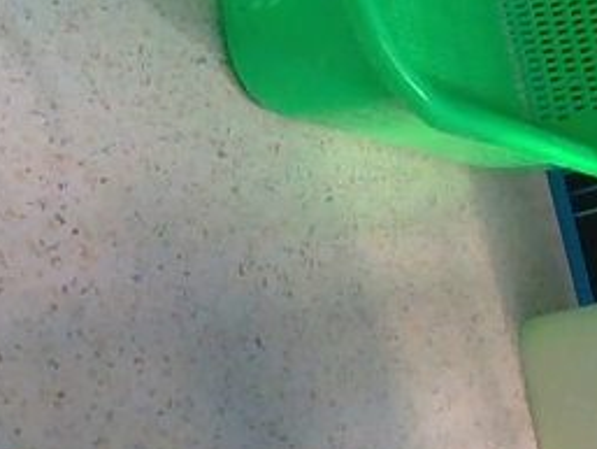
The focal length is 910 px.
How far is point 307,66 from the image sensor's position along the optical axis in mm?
385

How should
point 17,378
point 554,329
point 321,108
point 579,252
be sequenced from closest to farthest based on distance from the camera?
point 17,378
point 321,108
point 554,329
point 579,252

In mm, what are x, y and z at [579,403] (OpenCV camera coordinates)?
(172, 110, 572)

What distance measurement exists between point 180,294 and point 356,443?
127 millimetres

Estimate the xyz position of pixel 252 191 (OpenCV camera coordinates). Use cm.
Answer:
(-2.2, -1.5, 41.4)

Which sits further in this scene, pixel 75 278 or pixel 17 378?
pixel 75 278

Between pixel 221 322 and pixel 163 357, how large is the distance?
38 millimetres

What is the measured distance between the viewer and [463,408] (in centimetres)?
52.3

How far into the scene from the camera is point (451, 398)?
0.51 metres

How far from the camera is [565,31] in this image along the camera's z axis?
25.83 inches

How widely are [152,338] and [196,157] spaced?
3.37 inches

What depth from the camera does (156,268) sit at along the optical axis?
35.4 cm

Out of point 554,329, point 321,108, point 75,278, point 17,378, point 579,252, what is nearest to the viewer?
point 17,378

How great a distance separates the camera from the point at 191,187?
0.38 meters

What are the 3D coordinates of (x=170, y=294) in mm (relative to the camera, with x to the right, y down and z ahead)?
(-51, 27, 356)

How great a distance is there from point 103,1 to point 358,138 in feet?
0.60

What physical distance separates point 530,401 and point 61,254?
372 mm

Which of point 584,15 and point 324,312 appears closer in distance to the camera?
point 324,312

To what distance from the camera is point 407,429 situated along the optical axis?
0.47 meters

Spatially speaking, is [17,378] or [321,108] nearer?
[17,378]

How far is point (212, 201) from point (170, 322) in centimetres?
6.2

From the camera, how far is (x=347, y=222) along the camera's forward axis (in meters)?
0.47

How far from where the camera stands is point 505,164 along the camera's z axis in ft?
1.89
